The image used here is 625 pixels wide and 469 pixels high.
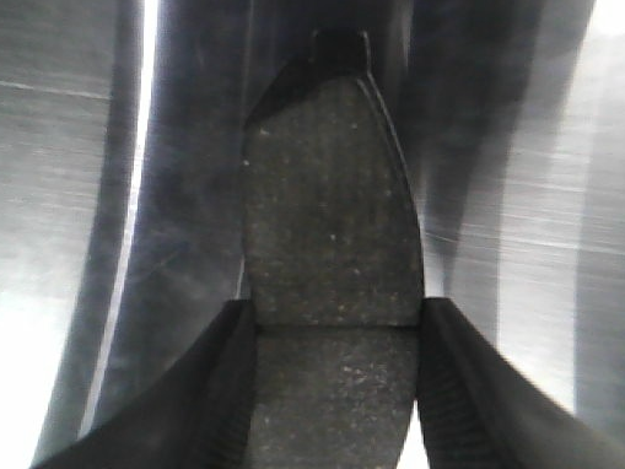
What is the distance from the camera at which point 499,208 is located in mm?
162

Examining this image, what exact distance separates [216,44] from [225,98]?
14 mm

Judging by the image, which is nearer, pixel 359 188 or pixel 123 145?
pixel 359 188

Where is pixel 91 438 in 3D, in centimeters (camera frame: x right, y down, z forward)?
(-2.6, 2.4, 7.5)

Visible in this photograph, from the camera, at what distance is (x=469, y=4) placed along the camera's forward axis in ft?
0.47

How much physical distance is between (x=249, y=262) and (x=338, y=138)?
0.03 meters

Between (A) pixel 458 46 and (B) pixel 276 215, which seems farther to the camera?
(A) pixel 458 46

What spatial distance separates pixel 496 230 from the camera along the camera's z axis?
0.17m

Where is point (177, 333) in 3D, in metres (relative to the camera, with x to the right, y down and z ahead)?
(-0.038, 0.028, 0.177)

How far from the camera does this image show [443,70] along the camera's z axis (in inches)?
5.93

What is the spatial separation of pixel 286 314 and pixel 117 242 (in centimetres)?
6.9

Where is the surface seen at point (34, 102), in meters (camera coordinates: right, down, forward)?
(-0.072, -0.035, 0.160)

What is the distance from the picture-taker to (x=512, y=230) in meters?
0.16

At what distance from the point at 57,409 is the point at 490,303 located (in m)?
0.13

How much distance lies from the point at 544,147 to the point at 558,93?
0.01 metres

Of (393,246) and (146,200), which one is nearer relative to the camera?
(393,246)

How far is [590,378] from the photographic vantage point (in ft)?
0.57

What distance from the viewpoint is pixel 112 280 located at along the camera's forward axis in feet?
0.57

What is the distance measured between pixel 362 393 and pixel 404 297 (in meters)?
0.02

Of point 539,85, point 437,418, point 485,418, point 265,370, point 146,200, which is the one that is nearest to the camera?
point 485,418

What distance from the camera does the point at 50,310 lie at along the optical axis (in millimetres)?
177

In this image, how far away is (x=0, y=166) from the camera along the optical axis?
16.6cm

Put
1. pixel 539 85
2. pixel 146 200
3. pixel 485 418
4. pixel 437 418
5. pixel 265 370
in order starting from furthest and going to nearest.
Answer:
pixel 146 200 → pixel 539 85 → pixel 265 370 → pixel 437 418 → pixel 485 418
